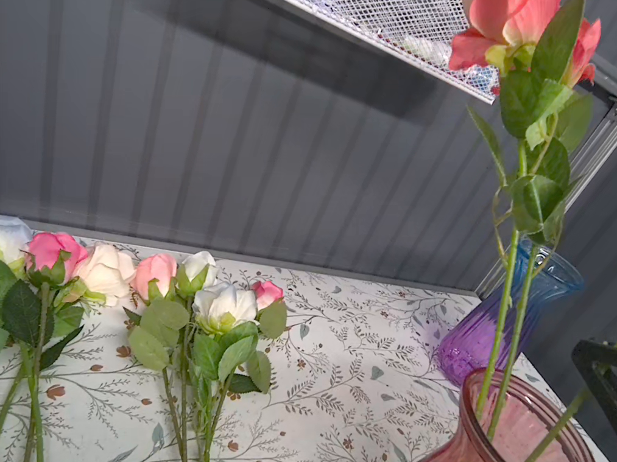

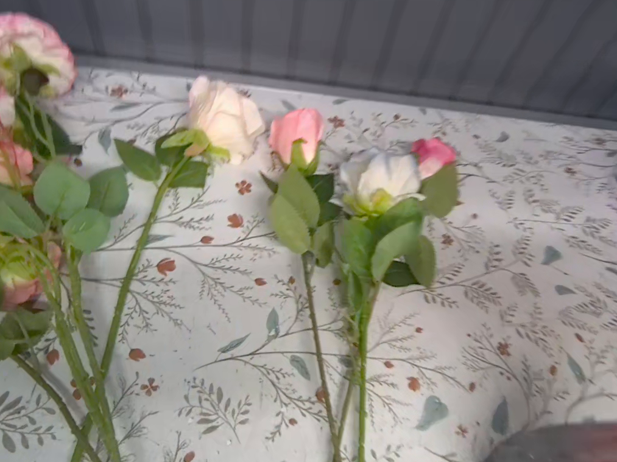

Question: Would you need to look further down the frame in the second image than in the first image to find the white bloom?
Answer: no

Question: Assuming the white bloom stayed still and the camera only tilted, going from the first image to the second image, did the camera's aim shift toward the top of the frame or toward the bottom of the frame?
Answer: toward the bottom of the frame

